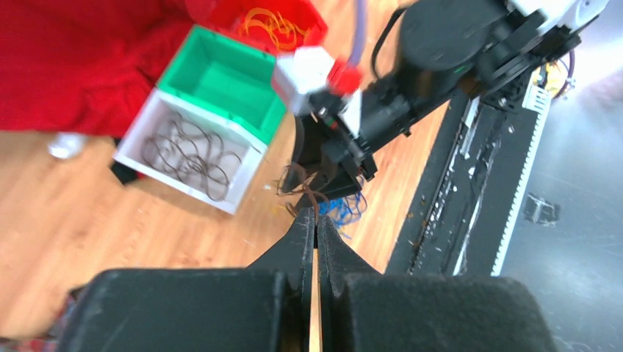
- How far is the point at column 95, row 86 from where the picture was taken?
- 47.0cm
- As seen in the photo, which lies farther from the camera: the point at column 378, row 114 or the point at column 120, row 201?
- the point at column 120, row 201
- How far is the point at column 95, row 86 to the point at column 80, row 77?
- 4.8cm
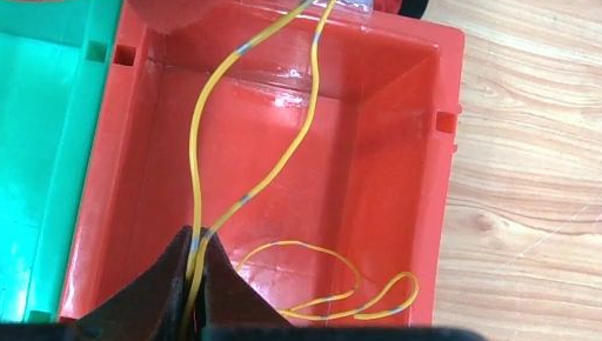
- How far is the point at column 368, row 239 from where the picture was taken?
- 21.4cm
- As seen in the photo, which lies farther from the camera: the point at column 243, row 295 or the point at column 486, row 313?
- the point at column 486, row 313
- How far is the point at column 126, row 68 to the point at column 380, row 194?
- 11.1cm
